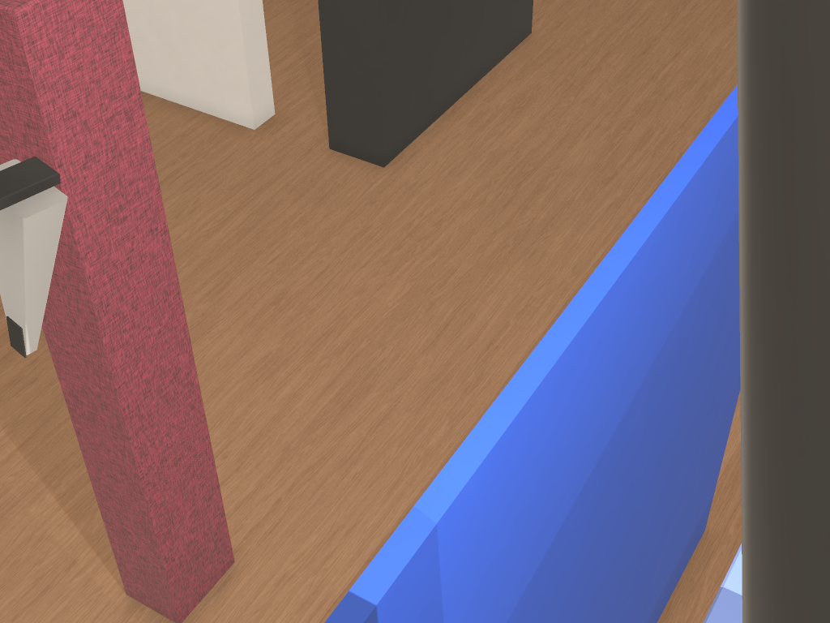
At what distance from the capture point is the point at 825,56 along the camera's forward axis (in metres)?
0.239

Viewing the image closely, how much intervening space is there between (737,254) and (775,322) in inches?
42.55

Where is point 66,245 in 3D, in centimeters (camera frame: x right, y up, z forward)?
(-41.5, 7.9, 135.4)

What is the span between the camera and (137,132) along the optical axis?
4.479 feet

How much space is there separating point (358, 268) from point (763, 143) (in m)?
2.302

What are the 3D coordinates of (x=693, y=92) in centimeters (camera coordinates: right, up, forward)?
(76.1, 59.9, 310.5)

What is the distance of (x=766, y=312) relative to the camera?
0.979 feet

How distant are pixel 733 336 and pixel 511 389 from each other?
2.600 feet

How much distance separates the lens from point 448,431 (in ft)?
7.169

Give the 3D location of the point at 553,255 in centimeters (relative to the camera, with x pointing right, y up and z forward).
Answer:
(31.4, 12.6, 258.3)

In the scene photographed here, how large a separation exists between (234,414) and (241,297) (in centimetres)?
35.1

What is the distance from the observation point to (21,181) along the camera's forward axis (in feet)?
1.611

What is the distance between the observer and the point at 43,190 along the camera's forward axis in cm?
49.6

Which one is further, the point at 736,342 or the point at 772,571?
the point at 736,342

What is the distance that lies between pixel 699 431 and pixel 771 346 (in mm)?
1296

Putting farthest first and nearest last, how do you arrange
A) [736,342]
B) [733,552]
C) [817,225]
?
[733,552] → [736,342] → [817,225]

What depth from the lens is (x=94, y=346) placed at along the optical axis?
1465 millimetres

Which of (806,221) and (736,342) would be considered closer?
(806,221)

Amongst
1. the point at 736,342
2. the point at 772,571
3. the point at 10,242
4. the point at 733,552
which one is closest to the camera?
the point at 772,571

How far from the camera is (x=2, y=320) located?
2.445 meters

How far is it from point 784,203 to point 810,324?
3.4cm

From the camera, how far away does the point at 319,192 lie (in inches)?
109.44
